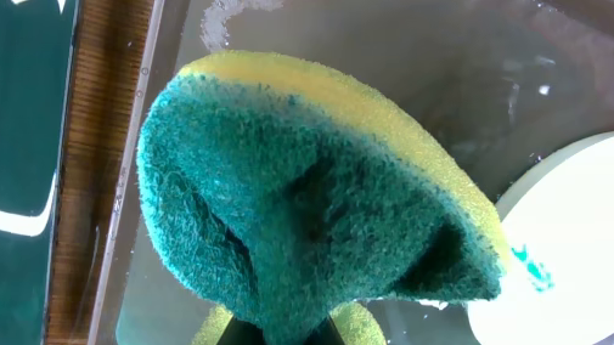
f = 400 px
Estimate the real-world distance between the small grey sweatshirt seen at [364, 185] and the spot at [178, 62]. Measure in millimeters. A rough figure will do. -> I can't answer that: there isn't a small grey sweatshirt in the photo.
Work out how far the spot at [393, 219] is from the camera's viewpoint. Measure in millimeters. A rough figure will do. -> 67 millimetres
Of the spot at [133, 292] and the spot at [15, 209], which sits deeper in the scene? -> the spot at [133, 292]
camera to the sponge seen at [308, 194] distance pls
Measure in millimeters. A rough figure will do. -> 66 millimetres
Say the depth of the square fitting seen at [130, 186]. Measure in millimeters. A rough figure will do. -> I don't see the square fitting anywhere in the frame.
